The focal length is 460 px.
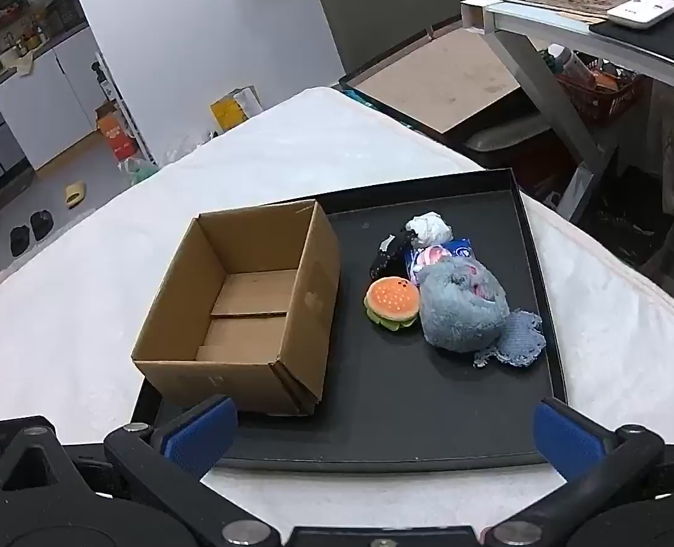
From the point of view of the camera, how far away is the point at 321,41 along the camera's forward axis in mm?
1695

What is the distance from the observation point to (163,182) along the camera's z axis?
807 mm

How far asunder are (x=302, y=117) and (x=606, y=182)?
57.1 centimetres

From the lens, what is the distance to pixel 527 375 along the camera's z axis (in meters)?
0.365

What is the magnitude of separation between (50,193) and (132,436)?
267.9cm

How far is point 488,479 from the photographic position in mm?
316

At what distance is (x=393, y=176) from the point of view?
60.4cm

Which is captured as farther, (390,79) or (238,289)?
(390,79)

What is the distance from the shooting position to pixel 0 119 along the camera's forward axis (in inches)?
97.09

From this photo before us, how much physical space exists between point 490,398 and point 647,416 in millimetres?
136

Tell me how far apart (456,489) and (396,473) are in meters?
0.050

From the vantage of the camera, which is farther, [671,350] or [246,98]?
[246,98]

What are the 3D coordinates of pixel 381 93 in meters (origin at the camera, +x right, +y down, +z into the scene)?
(0.078, -0.334, 0.811)

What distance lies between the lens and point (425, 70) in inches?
32.11

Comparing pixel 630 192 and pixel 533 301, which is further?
pixel 630 192

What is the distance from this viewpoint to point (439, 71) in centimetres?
79.7

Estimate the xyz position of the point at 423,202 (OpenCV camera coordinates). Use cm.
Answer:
(10.2, -8.5, 54.1)
